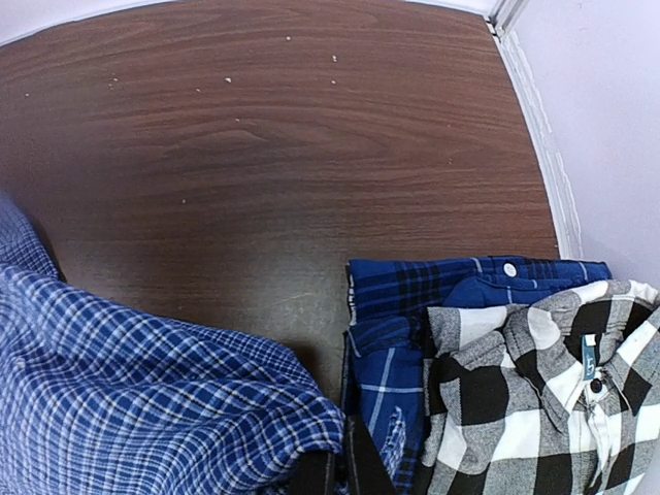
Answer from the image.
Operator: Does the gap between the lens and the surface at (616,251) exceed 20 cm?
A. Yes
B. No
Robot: A. Yes
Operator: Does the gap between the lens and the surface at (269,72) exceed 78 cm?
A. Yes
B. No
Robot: B. No
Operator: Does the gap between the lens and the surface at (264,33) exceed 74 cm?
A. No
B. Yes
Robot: A. No
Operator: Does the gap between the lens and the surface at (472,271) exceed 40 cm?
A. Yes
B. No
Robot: B. No
